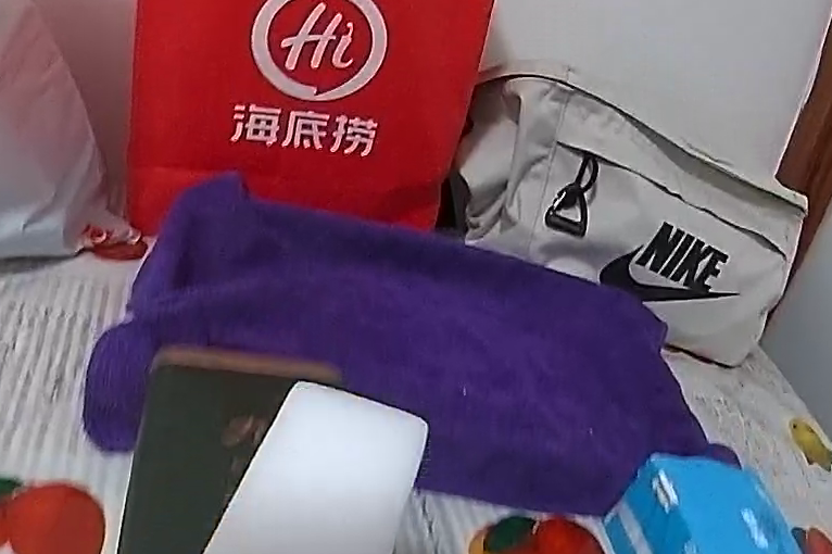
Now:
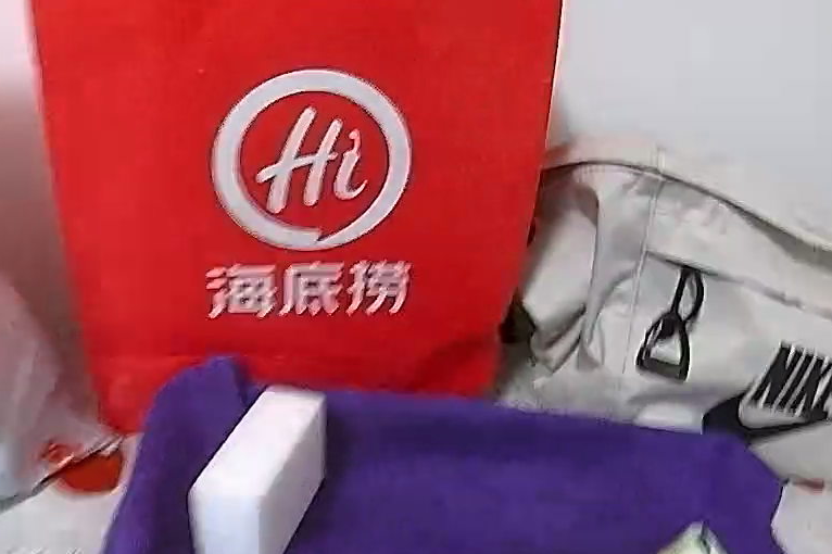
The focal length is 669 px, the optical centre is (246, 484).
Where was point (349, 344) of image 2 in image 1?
[328, 176]
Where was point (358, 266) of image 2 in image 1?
[341, 118]
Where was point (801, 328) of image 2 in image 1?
[682, 215]
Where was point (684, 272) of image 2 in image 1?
[585, 157]
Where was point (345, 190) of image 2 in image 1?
[339, 62]
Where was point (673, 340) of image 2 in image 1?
[575, 207]
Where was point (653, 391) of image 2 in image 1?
[558, 243]
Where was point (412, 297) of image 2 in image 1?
[377, 146]
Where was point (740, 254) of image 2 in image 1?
[630, 150]
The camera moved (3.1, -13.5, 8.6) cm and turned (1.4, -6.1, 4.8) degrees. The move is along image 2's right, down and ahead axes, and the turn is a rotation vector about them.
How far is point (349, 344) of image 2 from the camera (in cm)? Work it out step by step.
Same point in image 1: (328, 176)
Lens distortion: too large to triangulate
Depth: about 33.4 cm
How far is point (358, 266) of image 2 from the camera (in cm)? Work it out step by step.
Same point in image 1: (341, 118)
Lens distortion: too large to triangulate
Depth: about 30.1 cm
